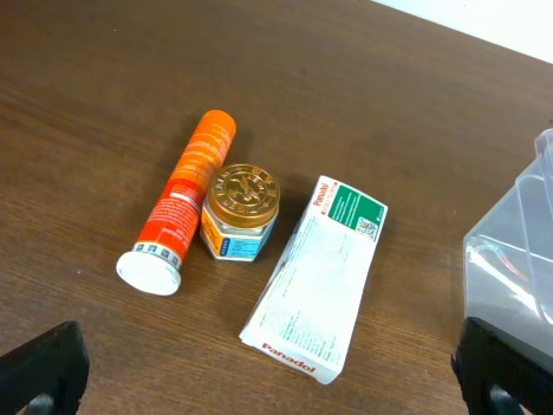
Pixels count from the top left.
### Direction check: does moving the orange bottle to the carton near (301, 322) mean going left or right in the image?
Right.

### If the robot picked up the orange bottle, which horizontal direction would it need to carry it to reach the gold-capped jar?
Right.

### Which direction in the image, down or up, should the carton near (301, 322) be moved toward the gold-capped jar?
Up.

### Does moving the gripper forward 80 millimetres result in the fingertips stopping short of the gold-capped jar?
Yes.

